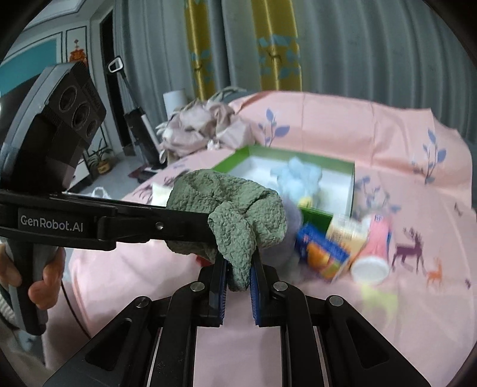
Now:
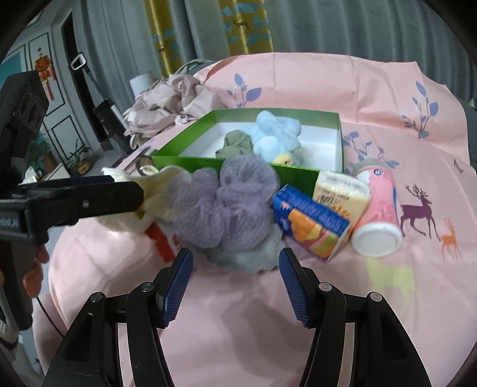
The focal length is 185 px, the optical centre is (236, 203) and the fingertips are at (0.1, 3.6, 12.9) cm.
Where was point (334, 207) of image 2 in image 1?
[340, 242]
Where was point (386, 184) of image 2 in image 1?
[383, 227]
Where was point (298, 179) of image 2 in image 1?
[316, 219]
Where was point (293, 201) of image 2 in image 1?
[311, 236]
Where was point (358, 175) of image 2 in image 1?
[362, 219]
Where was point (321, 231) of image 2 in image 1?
[328, 260]
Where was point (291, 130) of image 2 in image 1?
[314, 176]
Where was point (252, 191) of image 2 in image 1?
[282, 226]
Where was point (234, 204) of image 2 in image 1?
[266, 234]
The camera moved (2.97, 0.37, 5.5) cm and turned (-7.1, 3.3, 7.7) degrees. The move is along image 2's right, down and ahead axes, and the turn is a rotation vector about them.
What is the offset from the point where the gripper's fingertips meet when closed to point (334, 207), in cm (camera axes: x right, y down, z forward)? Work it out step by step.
Same point in image 1: (340, 242)
Lens distortion: too large to triangulate
Depth by eye: about 14.6 cm
Right of the camera: about 8.6 cm
Down from the camera: about 0.3 cm
Offset = (right, down, depth) - fingertips = (8.6, 0.3, 14.6) - (0.1, 3.6, 12.9) = (8.5, -3.3, 1.7) cm
Would closing now pinch that exact spot? no
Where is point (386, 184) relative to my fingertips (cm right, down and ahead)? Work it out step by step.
Same point in image 1: (383, 227)
Lens distortion: too large to triangulate
Depth by eye: about 14.8 cm
Right of the camera: about 16.0 cm
Down from the camera: about -2.1 cm
Offset = (right, down, depth) - fingertips = (16.0, -2.1, 14.8) - (0.1, 3.6, 12.9) = (15.9, -5.7, 1.9) cm
Would closing now pinch that exact spot? no
